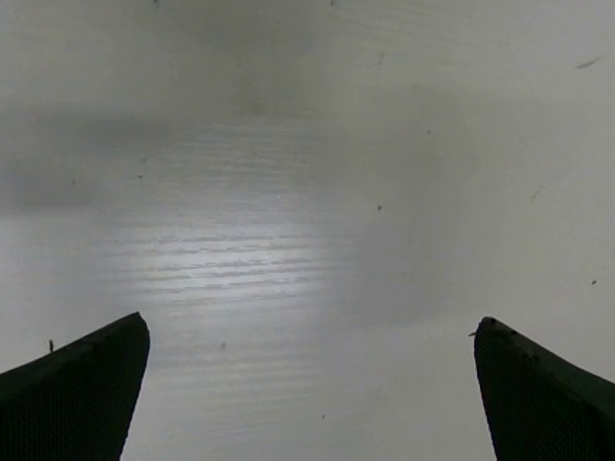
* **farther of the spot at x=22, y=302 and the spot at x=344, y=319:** spot at x=344, y=319
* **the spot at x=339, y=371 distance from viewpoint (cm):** 24.4
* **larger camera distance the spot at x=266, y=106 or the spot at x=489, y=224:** spot at x=489, y=224
